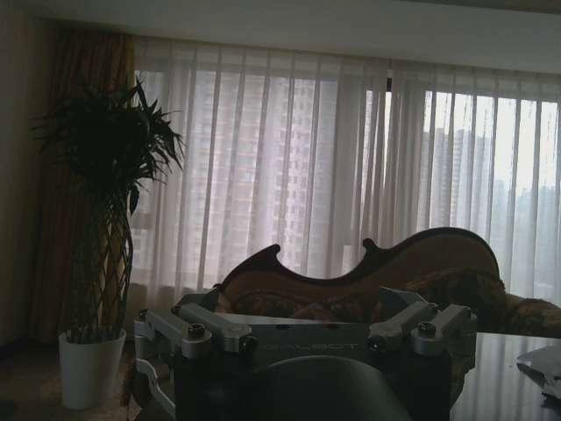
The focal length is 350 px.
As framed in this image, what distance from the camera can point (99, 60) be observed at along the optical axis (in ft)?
8.12

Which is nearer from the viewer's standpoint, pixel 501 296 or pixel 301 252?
pixel 501 296

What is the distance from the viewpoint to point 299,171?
264.8 cm

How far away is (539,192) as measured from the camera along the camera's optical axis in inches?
107.06

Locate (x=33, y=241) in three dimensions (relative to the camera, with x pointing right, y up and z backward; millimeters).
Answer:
(-1770, -194, -2435)

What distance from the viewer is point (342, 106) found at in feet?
8.76

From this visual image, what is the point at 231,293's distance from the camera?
194.3 centimetres

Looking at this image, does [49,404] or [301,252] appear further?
[301,252]

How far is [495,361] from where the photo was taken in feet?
2.04

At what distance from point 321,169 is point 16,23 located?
7.111 ft

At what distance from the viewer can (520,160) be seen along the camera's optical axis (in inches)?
107.16

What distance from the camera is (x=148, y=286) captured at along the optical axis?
262.7cm

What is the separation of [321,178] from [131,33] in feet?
5.70

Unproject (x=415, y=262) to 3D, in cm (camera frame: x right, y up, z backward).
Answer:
(77.0, -28.0, -200.1)

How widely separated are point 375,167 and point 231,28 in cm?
141.9

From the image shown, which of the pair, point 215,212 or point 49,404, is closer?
point 49,404

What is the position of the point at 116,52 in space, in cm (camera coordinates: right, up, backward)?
(-120.3, 117.3, -247.9)

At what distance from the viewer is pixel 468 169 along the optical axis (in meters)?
2.71

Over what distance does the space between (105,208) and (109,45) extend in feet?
4.57

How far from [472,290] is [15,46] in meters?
3.00

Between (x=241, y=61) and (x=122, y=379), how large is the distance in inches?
91.41
